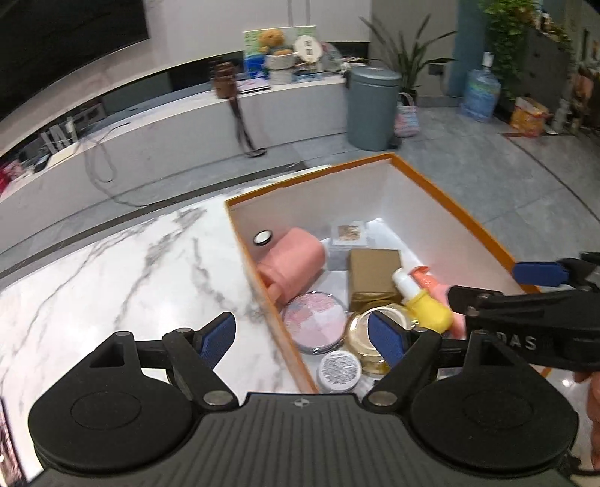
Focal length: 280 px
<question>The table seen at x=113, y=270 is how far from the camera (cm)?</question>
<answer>34.5 cm from the camera.</answer>
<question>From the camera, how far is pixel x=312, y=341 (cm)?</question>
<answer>I'd say 26.3 cm.</answer>
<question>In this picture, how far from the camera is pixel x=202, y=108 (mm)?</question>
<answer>Roughly 1029 mm from the viewpoint.</answer>
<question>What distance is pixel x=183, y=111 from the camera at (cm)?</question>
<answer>102.6 cm, roughly.</answer>
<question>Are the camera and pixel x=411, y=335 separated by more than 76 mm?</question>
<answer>yes</answer>
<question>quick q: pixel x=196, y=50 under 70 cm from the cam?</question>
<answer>no</answer>
